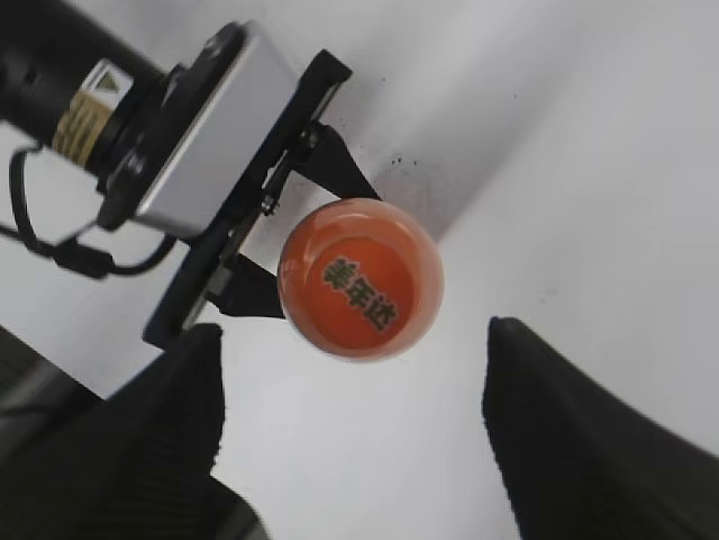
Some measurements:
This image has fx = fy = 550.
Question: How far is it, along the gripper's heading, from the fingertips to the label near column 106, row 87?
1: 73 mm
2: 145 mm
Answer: 2

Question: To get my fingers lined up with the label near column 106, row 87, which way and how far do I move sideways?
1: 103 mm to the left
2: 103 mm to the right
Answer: 1

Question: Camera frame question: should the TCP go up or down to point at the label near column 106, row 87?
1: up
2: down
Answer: 1

